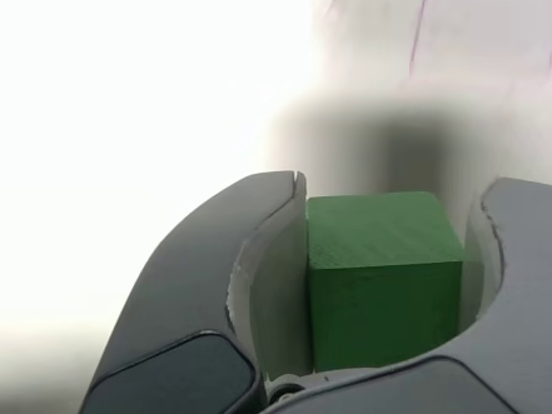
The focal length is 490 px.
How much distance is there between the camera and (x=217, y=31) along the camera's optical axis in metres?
0.224

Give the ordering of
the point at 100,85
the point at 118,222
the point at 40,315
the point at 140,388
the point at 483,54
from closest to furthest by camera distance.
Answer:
the point at 140,388
the point at 483,54
the point at 100,85
the point at 118,222
the point at 40,315

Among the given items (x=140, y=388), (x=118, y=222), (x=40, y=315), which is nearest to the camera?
(x=140, y=388)

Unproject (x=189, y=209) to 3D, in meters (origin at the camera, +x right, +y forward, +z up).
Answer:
(-0.047, 0.270, -0.002)

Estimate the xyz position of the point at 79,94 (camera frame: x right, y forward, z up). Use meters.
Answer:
(-0.095, 0.245, 0.055)

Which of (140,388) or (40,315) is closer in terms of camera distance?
(140,388)

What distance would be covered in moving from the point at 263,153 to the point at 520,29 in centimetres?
13.1

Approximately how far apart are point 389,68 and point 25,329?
28.0 cm

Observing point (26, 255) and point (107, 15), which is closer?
point (107, 15)

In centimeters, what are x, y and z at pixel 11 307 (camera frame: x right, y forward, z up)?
(-16.8, 31.8, -6.4)

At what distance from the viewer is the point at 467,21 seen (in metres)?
0.211

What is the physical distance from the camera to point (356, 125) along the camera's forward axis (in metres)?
0.239

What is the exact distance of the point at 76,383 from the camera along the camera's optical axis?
1.141 ft

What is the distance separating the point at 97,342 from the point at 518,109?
0.944 ft

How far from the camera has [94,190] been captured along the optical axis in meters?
0.271

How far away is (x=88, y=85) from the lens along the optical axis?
0.243 meters

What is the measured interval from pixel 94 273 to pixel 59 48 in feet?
0.428

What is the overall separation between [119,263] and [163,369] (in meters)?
0.235

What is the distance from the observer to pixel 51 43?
0.235 meters

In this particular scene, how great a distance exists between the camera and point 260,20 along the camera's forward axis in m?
0.220

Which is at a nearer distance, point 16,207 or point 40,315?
point 16,207

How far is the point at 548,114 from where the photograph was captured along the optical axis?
0.742 ft

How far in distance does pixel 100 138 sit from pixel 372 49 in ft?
0.466
